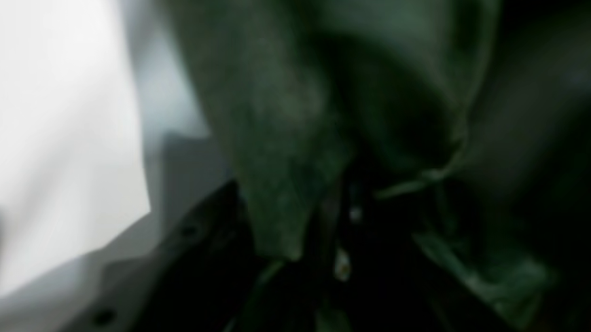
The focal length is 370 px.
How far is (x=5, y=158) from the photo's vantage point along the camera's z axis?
72 mm

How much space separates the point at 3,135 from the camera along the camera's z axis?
0.071 m

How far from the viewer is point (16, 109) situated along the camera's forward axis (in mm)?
72

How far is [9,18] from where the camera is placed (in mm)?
70

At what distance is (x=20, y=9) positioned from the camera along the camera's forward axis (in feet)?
0.233

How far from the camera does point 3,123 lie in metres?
0.071
